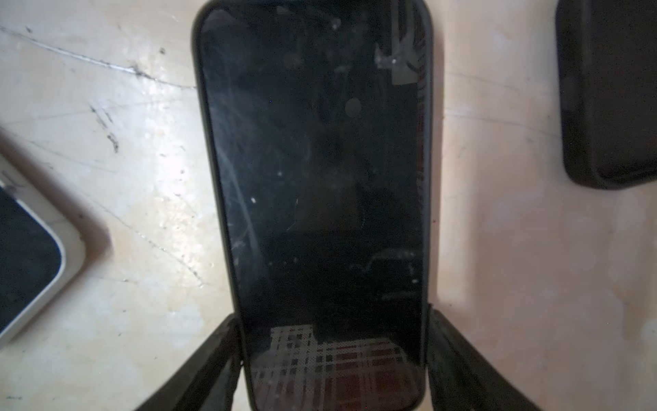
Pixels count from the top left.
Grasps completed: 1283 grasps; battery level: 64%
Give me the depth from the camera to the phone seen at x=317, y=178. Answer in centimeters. About 8.1 centimeters.
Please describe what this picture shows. The picture shows a black phone with a glossy, marked screen between two dark gripper fingers on a beige marbled surface, with a pale-edged device partly visible at the left and a dark rounded object at the upper right.
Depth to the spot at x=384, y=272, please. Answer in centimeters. About 8.8 centimeters.
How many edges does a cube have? A cube has twelve edges.
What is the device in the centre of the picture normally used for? It is normally used for making calls, sending messages and running applications.
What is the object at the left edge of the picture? A pale-edged device with a dark face, resembling a phone.
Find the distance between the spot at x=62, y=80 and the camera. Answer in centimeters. About 8.0 centimeters.
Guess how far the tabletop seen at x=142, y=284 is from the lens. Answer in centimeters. About 9.3 centimeters.
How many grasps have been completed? A total of 1283 grasps have been completed.
